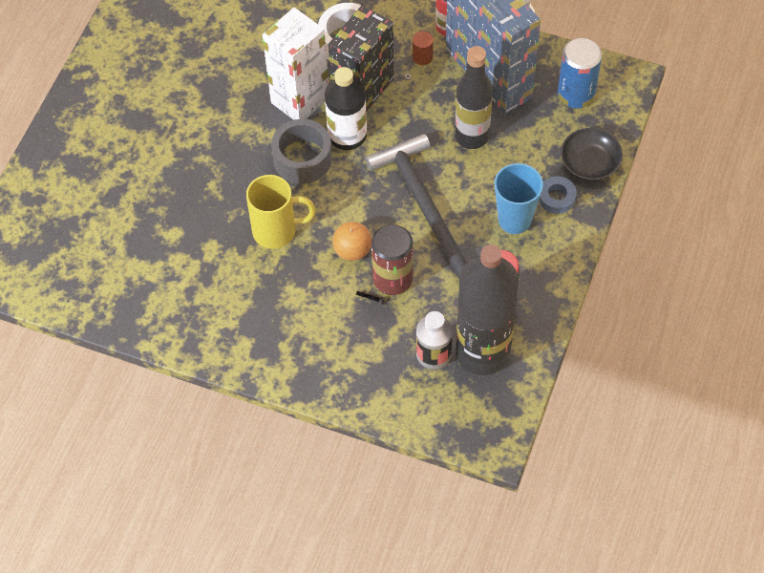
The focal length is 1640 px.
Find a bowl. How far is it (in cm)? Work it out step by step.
Location: (591, 154)
Edge pixels: (561, 153), (622, 153)
Size in pixels = 622 - 561 = 61 px
Physical size: about 10.4 cm
Distance = focal length * physical size / size in pixels = 1640 * 10.4 / 61 = 279.6 cm
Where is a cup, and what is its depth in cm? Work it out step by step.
Location: (517, 197)
Edge pixels: (503, 229), (525, 164)
Size in pixels = sqrt((525 - 503)^2 + (229 - 164)^2) = 69 px
Physical size: about 11.9 cm
Distance = focal length * physical size / size in pixels = 1640 * 11.9 / 69 = 282.8 cm
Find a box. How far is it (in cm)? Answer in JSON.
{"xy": [501, 43], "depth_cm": 272.0}
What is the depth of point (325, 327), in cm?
267.0
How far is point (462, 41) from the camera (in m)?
2.854
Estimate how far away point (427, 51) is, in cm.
288.9
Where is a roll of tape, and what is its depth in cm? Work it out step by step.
Location: (558, 203)
Edge pixels: (541, 191), (575, 199)
Size in pixels = sqrt((575 - 541)^2 + (199 - 191)^2) = 35 px
Physical size: about 5.8 cm
Distance = focal length * physical size / size in pixels = 1640 * 5.8 / 35 = 271.8 cm
